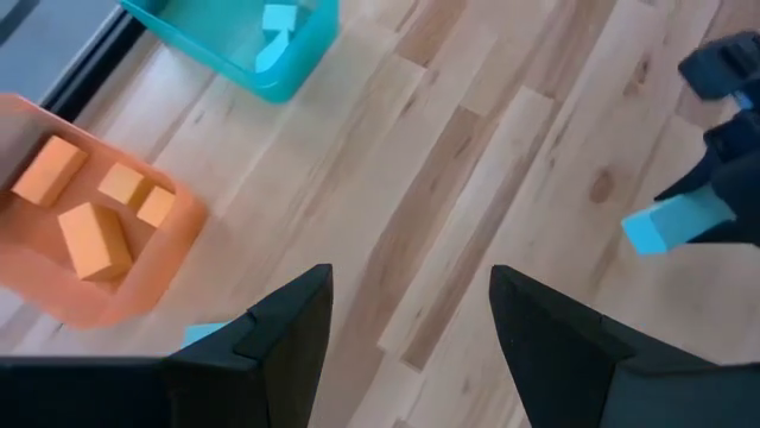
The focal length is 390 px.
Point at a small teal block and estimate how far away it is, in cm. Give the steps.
Position in the image: (666, 225)
Opposite edges: (668, 199), (688, 240)
Size in pixels = sqrt((688 - 668)^2 + (240 - 199)^2) = 46 px
Real size ≈ 3.1 cm
Depth = focal length * real size / size in pixels = 390 * 3.1 / 46 = 26.3 cm
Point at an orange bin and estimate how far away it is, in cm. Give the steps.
Position in the image: (86, 303)
Opposite edges: (28, 300), (108, 146)
Size in pixels = sqrt((108 - 28)^2 + (300 - 146)^2) = 174 px
Real size ≈ 14.1 cm
Depth = focal length * real size / size in pixels = 390 * 14.1 / 174 = 31.6 cm
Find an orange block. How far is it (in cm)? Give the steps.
Position in the image: (90, 226)
Opposite edges: (83, 204), (108, 278)
Size in pixels = sqrt((108 - 83)^2 + (278 - 204)^2) = 78 px
Real size ≈ 6.6 cm
Depth = focal length * real size / size in pixels = 390 * 6.6 / 78 = 33.0 cm
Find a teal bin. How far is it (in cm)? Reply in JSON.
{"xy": [211, 29], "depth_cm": 38.8}
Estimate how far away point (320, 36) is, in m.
0.348
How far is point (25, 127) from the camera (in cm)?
33.7
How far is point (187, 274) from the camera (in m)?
0.339
